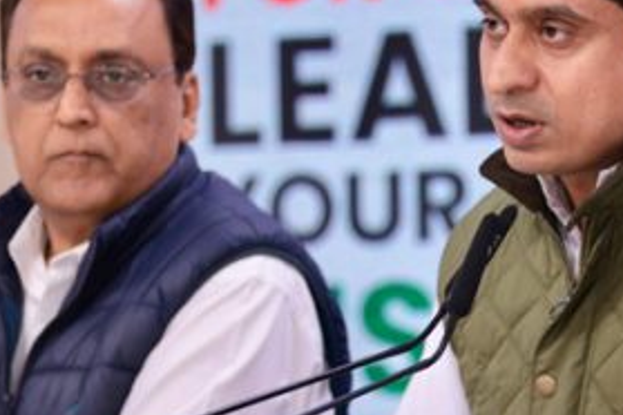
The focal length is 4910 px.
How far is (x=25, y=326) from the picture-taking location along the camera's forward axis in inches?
271

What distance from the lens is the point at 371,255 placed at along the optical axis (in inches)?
332

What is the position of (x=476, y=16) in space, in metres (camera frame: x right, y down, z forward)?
(0.28, -0.32, 8.31)

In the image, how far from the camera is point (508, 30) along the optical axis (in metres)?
5.77

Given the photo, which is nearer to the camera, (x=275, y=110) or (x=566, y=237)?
(x=566, y=237)

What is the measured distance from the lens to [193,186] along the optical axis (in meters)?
6.93

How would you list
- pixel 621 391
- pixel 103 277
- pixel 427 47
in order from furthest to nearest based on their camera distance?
pixel 427 47
pixel 103 277
pixel 621 391

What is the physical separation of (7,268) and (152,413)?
575 mm

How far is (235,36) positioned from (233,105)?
122 mm

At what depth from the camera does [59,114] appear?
688 cm

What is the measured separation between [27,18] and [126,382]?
703 mm

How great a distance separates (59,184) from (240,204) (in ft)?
0.85

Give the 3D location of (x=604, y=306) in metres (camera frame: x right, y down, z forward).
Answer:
(0.35, 0.12, 5.82)

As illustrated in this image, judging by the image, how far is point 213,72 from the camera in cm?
868

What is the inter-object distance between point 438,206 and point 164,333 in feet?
5.84

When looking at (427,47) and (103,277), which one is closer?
(103,277)

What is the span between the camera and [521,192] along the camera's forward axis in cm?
593

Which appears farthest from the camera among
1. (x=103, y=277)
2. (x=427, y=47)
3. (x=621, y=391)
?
(x=427, y=47)

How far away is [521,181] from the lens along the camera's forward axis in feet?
19.4

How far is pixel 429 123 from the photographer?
8353mm

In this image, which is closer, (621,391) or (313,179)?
(621,391)

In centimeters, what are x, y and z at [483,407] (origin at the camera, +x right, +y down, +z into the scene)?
(21, 25, 604)

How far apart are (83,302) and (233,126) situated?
6.34ft
